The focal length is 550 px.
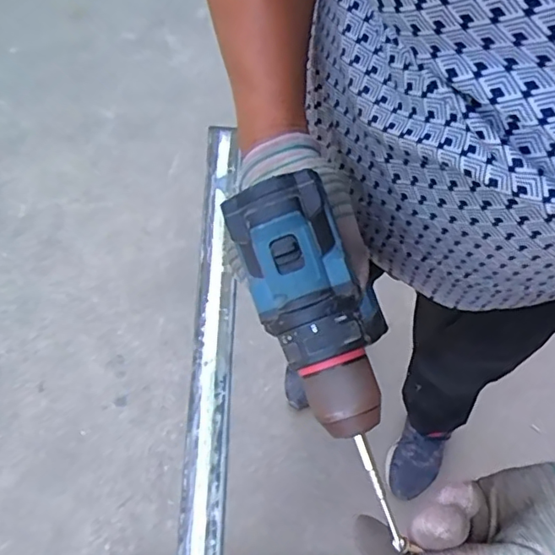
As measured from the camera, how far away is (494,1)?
0.708ft

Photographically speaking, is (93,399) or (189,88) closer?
(93,399)

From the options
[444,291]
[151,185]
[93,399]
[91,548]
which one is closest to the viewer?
[444,291]

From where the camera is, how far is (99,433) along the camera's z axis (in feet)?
4.001

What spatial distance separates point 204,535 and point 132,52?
4.987 feet

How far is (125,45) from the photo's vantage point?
1.643 metres

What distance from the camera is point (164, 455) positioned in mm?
1206

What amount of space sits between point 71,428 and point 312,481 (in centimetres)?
55.3

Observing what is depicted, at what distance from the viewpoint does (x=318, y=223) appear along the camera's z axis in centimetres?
29.1

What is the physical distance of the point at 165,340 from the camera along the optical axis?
4.274 ft

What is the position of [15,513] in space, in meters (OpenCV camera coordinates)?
(-0.557, 0.502, 1.146)

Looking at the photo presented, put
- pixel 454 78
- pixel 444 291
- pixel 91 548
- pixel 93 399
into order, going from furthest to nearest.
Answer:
pixel 93 399, pixel 91 548, pixel 444 291, pixel 454 78

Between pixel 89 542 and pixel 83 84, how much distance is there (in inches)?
47.45

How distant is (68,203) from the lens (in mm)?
1408

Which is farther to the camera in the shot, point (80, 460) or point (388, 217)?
point (80, 460)

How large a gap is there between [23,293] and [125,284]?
0.795 feet

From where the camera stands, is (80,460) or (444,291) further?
(80,460)

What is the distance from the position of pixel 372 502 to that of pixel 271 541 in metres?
0.241

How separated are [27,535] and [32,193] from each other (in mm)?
821

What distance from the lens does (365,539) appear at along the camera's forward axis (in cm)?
28.1

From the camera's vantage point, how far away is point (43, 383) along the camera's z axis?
1.253 metres

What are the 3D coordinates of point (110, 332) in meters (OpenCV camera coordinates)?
(-0.400, 0.132, 1.307)

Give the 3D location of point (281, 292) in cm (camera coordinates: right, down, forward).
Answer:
(0.2, 0.8, 28.3)
